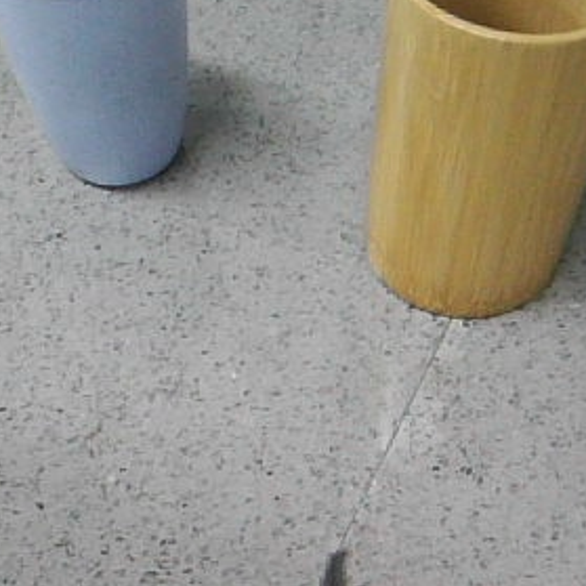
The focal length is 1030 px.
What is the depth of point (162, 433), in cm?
38.1
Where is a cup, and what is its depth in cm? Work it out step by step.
Position in the image: (93, 64)
Edges: (7, 53), (187, 53)
Apparent size = 187 - 7 = 180 px
True size ≈ 6.9 cm
Distance = focal length × true size / apparent size = 1030 × 6.9 / 180 = 39.5 cm
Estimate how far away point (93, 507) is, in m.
0.364
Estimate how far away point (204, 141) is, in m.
0.467
